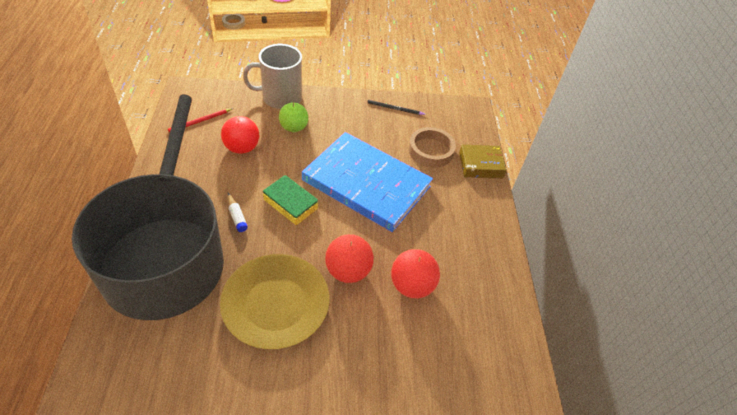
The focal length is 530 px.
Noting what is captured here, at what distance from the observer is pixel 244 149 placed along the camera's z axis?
101.0 cm

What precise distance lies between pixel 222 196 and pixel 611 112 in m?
0.73

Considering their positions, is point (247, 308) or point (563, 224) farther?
point (563, 224)

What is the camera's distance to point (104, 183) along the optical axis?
1197 mm

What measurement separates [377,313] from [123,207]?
0.44 m

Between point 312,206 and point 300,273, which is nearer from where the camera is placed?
point 300,273

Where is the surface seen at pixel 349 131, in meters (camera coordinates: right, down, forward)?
(-0.039, -0.160, 1.110)

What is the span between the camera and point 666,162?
0.80m

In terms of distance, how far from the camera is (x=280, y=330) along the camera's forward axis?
80.4 centimetres

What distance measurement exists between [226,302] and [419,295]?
29.9cm

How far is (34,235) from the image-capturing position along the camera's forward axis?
92.4 cm

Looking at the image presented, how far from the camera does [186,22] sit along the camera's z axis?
8.494ft

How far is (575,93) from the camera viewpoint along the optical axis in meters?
1.12

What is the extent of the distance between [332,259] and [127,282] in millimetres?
295

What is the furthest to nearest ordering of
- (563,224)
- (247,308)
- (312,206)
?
(563,224)
(312,206)
(247,308)

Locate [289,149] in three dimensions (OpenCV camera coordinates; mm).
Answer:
(-160, -117, 1060)

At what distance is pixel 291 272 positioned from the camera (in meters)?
0.87

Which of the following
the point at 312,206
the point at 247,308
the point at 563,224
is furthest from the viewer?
the point at 563,224

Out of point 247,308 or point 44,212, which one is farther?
point 44,212

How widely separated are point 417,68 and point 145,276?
1925 millimetres

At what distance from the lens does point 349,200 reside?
0.96 metres

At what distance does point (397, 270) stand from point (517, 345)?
22.2 centimetres

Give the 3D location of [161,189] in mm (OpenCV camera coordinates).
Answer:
(-338, -29, 861)
